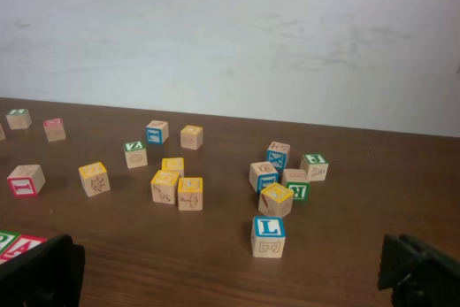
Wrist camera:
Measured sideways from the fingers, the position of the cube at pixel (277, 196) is 72 mm to the right.
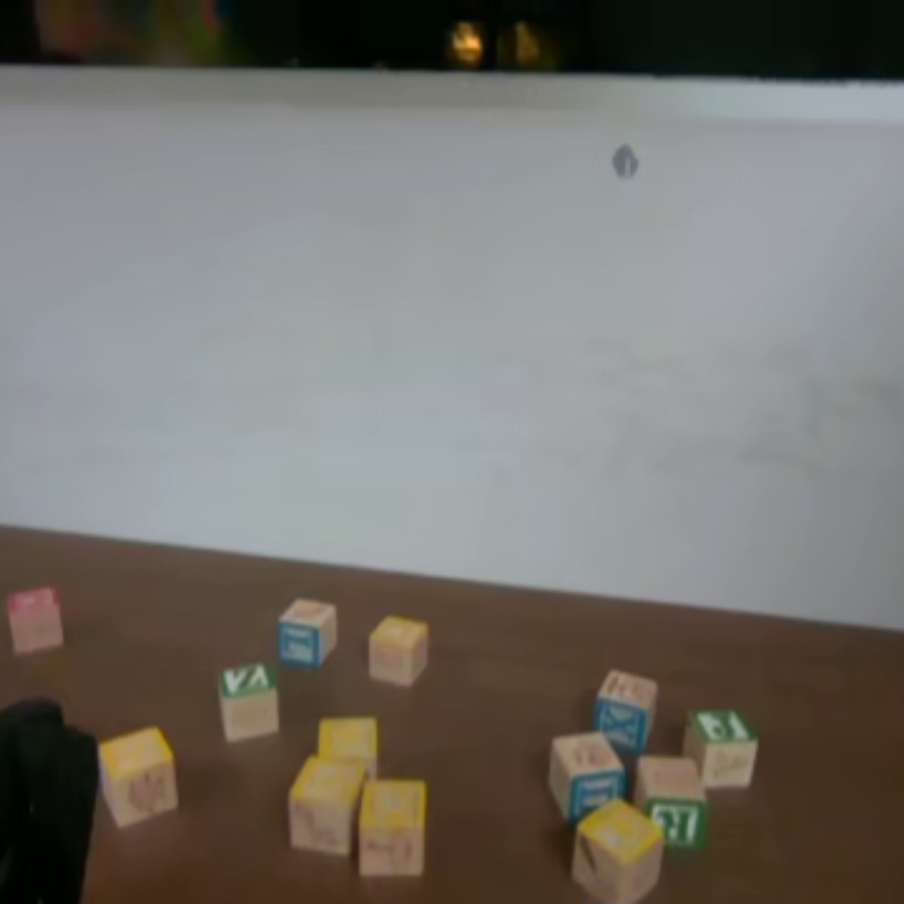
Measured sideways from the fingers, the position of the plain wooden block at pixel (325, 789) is 74 mm to the left.
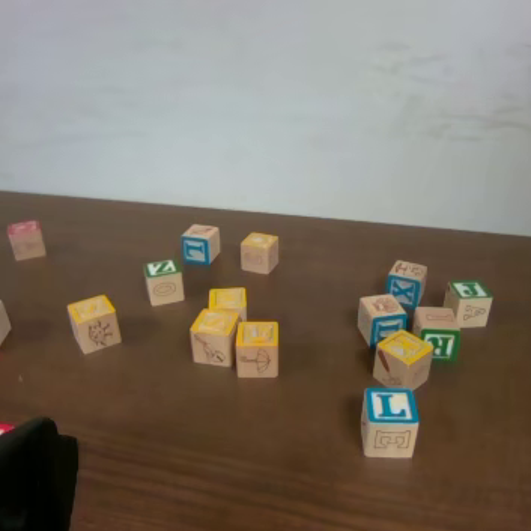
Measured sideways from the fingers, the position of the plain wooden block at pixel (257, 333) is 35 mm to the left.
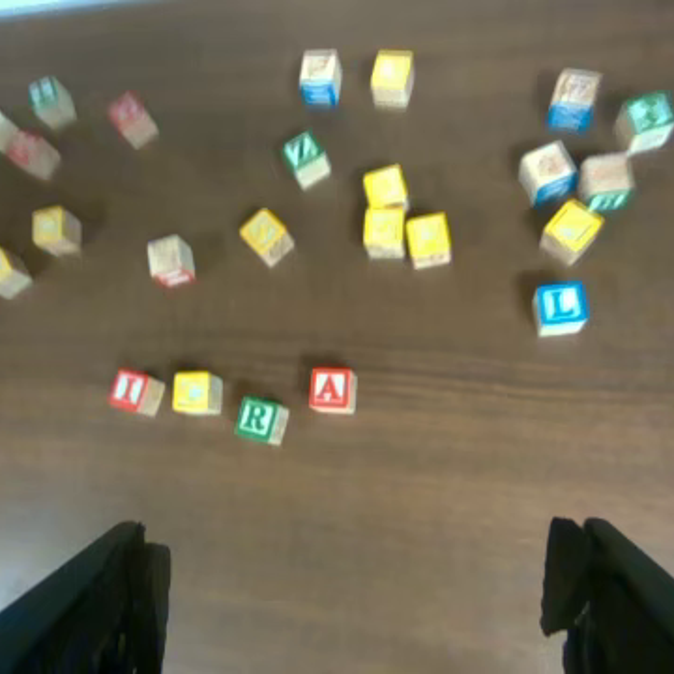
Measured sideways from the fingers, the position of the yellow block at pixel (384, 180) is 48 mm to the right.
